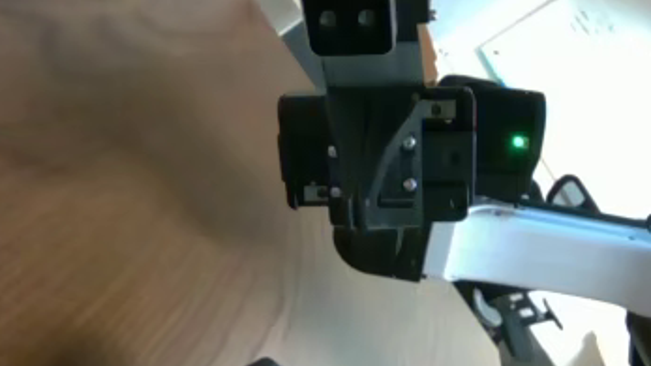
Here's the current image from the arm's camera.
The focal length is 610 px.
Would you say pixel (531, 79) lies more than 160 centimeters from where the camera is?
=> Yes
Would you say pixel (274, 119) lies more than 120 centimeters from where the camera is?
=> No
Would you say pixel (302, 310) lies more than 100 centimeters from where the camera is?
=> No
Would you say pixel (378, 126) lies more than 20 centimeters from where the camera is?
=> Yes
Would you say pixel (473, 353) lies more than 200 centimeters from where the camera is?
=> No
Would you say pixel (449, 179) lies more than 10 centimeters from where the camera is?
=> Yes
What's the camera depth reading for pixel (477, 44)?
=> 258.5 centimeters
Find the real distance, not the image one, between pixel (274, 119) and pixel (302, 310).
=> 28.1 centimeters
